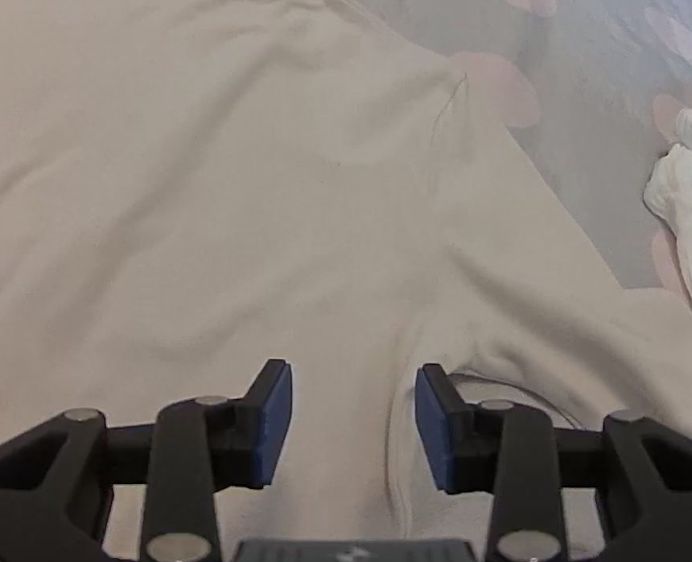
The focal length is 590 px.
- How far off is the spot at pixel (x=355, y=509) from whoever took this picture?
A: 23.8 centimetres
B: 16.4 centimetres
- A: 23.8 centimetres
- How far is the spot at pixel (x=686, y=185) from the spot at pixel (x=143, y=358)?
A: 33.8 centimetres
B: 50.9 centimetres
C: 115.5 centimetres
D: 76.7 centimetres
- A: 33.8 centimetres
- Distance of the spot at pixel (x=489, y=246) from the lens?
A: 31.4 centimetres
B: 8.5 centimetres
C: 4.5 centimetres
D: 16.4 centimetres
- A: 31.4 centimetres
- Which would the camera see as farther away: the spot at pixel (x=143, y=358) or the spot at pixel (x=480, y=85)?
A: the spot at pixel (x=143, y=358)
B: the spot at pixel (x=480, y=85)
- B: the spot at pixel (x=480, y=85)
